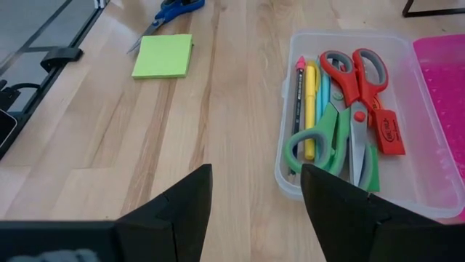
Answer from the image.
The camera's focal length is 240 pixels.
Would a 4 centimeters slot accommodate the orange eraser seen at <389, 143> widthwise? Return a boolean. true
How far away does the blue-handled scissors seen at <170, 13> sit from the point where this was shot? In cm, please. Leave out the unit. 41
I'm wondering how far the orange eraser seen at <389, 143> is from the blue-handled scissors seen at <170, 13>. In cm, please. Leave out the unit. 38
